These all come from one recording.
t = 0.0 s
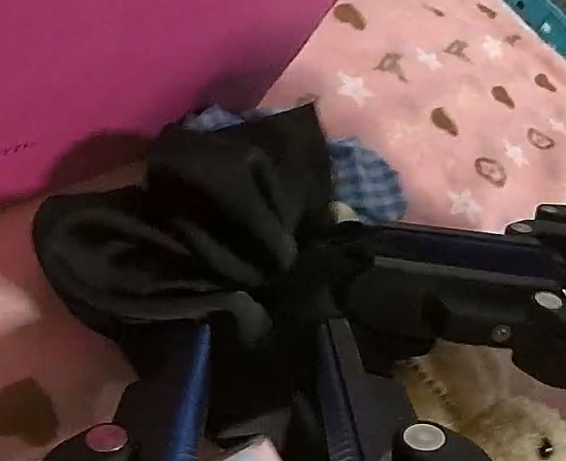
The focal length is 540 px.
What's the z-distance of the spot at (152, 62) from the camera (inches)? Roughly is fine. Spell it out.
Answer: Five inches
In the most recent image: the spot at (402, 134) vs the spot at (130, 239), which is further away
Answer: The spot at (402, 134)
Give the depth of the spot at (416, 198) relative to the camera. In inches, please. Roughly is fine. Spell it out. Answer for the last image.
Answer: Nine inches
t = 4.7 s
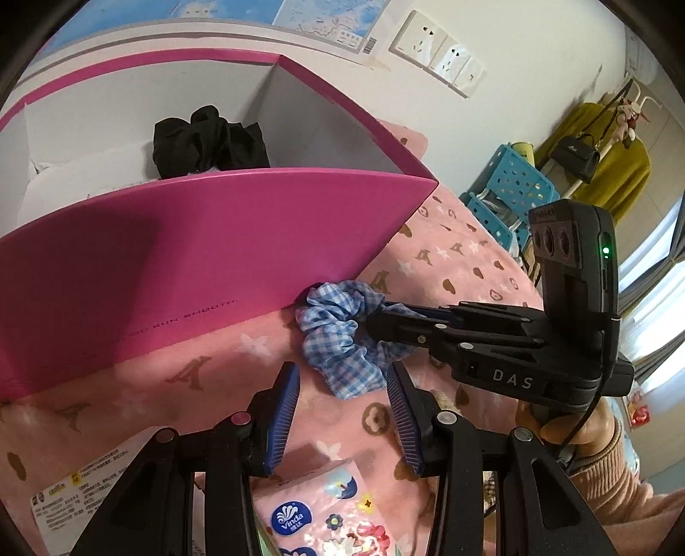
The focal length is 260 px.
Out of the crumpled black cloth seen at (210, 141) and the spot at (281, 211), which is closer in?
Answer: The spot at (281, 211)
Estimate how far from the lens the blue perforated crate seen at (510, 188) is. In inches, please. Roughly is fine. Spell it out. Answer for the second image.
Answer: Twenty-six inches
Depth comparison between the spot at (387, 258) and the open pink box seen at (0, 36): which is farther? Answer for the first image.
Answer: The spot at (387, 258)
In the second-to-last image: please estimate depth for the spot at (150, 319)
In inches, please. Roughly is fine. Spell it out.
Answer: Five inches
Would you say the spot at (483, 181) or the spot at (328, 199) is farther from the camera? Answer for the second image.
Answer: The spot at (483, 181)
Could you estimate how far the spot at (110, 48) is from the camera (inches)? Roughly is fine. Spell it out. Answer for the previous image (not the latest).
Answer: Five inches
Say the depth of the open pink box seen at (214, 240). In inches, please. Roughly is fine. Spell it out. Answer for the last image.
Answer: Three inches
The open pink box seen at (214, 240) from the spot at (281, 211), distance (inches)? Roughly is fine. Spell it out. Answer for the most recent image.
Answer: One inch
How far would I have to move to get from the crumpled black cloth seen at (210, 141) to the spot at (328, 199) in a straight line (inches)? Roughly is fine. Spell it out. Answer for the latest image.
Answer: Five inches
